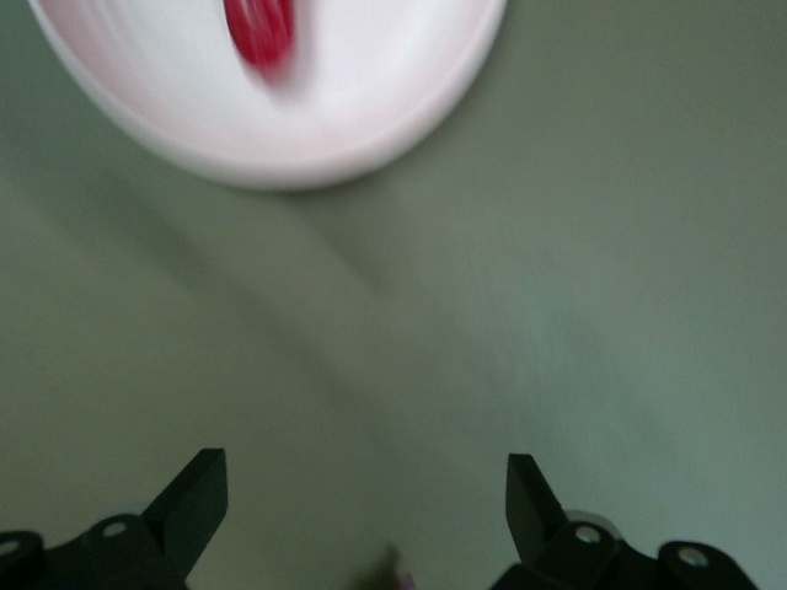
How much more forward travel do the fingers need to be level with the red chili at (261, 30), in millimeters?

The red chili at (261, 30) is 36 mm ahead.

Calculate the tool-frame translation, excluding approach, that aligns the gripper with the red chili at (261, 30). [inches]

It's 1.7 in to the left and 6.5 in up.

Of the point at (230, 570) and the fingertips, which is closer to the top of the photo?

The fingertips are closer to the top edge than the point at (230, 570).

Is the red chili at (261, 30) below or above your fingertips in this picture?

In the picture, the red chili at (261, 30) is above the fingertips.

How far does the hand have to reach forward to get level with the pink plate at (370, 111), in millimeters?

61 mm or so.

